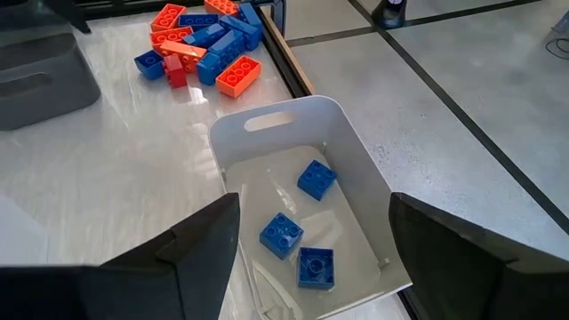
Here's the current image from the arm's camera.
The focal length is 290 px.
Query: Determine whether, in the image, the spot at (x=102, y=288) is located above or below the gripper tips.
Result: In the image, the spot at (x=102, y=288) is below the gripper tips.
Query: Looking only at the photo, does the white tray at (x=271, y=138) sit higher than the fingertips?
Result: Yes.
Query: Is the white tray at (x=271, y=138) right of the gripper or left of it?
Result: For the white tray at (x=271, y=138), it's left.
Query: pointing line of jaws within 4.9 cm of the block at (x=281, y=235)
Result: No.
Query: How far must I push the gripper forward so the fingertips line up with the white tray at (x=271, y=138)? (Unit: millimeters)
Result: Approximately 220 mm.
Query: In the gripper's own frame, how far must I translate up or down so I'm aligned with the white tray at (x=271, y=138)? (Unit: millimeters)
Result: You'd move 37 mm down.
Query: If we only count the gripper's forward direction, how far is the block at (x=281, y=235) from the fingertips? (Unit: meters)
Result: That'd be 0.140 m.
